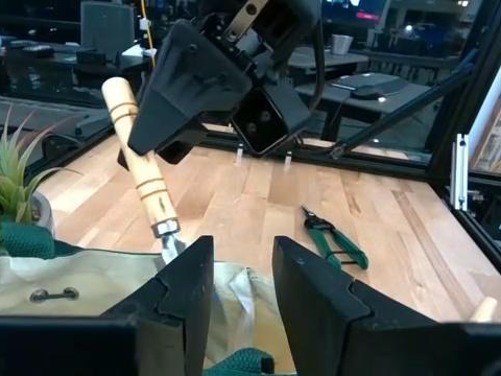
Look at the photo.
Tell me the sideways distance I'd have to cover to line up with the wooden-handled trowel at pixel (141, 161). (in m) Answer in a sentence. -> The TCP must translate sideways to align with the wooden-handled trowel at pixel (141, 161), by 0.049 metres to the left.
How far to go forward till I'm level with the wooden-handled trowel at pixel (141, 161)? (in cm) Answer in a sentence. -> In the pointing direction, the distance still to close between the jaws and the wooden-handled trowel at pixel (141, 161) is 8.5 centimetres.
